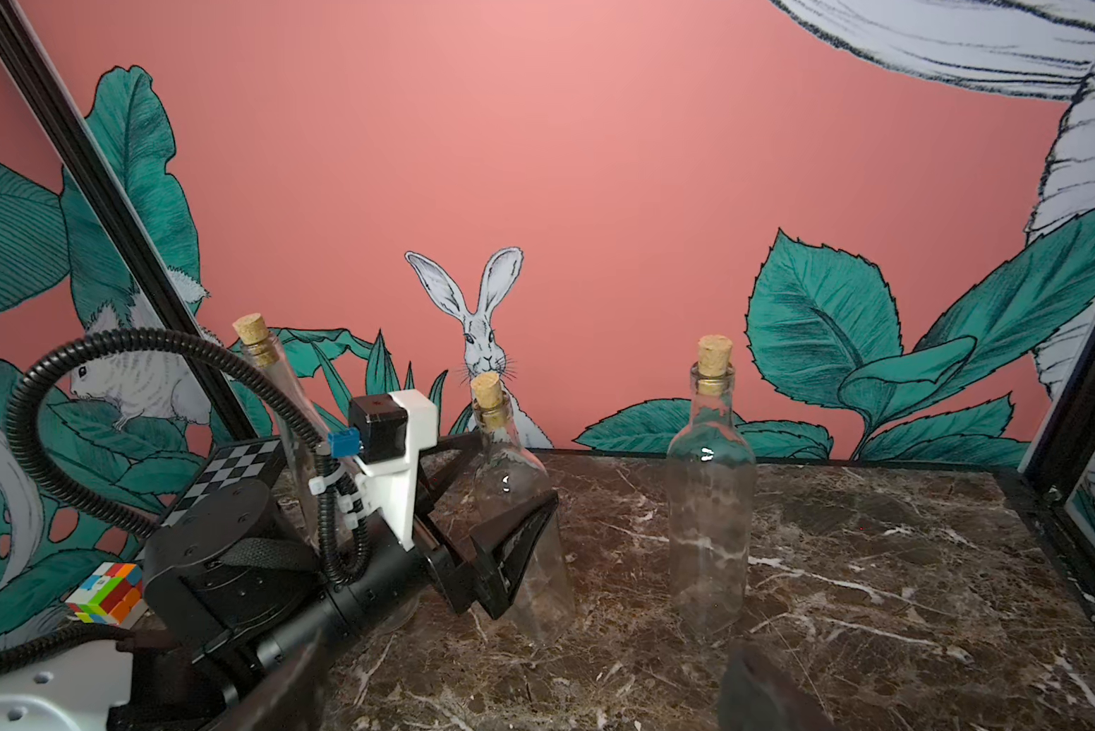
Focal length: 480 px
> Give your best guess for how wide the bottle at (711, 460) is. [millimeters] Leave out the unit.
64
